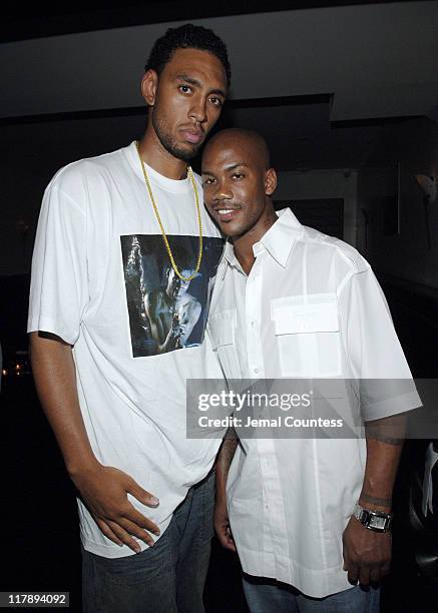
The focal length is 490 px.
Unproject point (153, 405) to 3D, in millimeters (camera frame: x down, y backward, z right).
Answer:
(235, -1158, -155)

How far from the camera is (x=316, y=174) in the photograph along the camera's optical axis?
12055 millimetres

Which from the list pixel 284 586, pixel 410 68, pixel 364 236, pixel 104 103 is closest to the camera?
pixel 284 586

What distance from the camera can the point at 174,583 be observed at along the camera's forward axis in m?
1.25

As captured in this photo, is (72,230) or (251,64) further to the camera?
(251,64)

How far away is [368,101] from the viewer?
491 cm

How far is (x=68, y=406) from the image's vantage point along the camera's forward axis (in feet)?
3.47

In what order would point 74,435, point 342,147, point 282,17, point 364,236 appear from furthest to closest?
point 364,236
point 342,147
point 282,17
point 74,435

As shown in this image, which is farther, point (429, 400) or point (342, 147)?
point (342, 147)

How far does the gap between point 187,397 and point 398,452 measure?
0.53 m

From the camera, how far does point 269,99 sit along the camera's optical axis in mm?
6008

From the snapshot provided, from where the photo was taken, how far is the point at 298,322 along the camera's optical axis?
1189 mm

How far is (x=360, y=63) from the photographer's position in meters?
3.95

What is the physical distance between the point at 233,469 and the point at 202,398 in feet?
0.74

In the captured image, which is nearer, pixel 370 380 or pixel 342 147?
pixel 370 380

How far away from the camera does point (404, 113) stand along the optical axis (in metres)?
5.15

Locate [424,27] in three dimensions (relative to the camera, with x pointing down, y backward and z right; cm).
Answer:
(-194, -338, 143)

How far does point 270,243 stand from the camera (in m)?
1.25

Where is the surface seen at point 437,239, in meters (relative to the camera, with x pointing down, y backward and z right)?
(-0.79, -5.73, 2.58)

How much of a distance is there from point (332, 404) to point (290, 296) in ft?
0.94

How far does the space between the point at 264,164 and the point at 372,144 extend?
27.3ft

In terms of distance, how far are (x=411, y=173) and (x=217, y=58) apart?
6504mm

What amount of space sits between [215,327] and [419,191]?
6.05m
